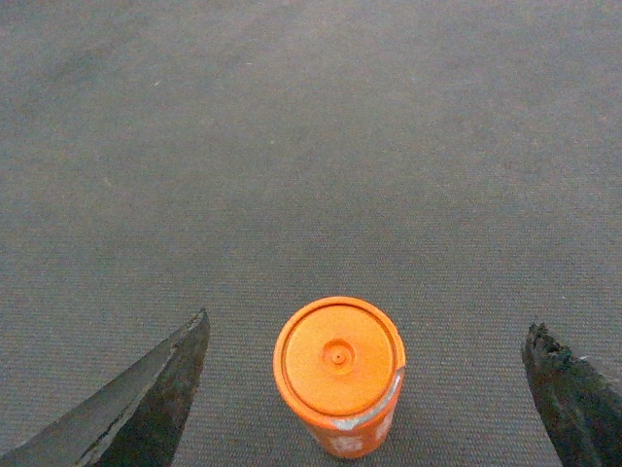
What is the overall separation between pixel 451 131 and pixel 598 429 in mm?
297

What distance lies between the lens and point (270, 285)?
0.817 ft

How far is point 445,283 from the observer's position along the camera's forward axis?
238 mm

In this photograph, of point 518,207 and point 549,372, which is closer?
point 549,372

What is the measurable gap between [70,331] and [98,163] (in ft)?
0.57

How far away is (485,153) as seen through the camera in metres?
0.31

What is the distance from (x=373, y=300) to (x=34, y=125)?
0.40 m

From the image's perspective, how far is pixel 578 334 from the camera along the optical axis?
0.696 ft

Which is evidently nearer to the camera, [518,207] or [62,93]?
[518,207]

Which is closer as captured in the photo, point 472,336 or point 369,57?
point 472,336

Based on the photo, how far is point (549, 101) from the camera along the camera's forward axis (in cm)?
35.1

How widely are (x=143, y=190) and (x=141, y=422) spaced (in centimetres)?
28.4

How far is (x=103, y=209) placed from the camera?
0.31 meters

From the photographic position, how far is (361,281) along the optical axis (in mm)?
244

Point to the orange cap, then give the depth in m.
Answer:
(339, 376), 0.128 m

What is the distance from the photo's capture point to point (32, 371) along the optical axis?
228 mm

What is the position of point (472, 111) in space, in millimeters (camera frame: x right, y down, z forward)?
(139, -118, 351)

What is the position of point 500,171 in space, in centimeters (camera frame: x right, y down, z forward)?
(13.8, -5.4, 29.7)
